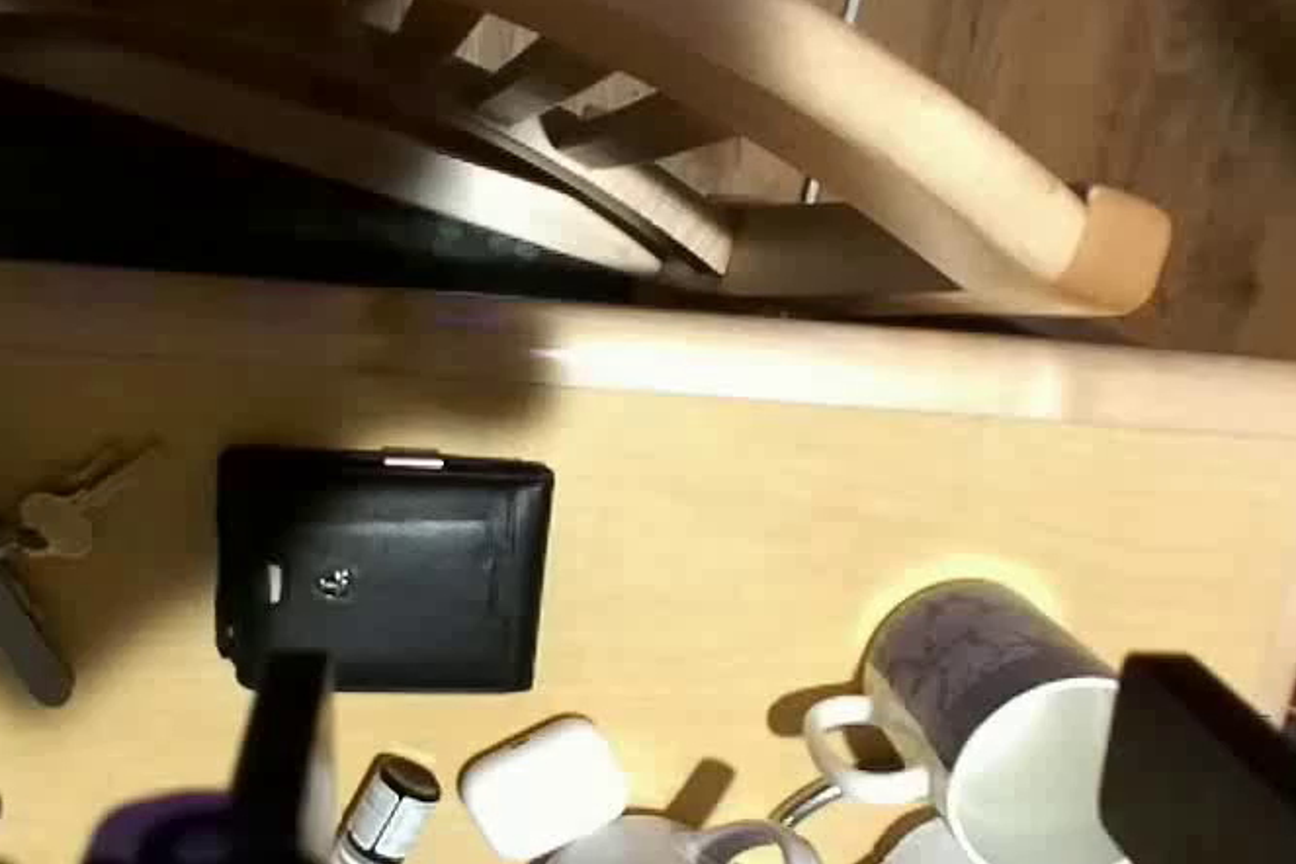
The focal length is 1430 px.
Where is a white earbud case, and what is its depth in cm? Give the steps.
Pixel: (544, 790)
Edge pixels: (472, 820), (616, 754)
Size in pixels = sqrt((616 - 472)^2 + (820 - 754)^2) = 158 px
Physical size ≈ 6.0 cm
Depth = focal length * physical size / size in pixels = 1430 * 6.0 / 158 = 54.3 cm
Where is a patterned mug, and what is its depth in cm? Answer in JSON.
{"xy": [974, 716], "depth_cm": 47.4}
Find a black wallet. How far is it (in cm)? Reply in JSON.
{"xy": [384, 573], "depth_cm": 50.5}
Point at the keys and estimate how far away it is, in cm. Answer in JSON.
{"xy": [55, 522], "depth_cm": 50.9}
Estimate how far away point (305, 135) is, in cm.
77.6
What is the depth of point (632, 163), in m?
0.678
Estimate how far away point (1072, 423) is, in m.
0.528
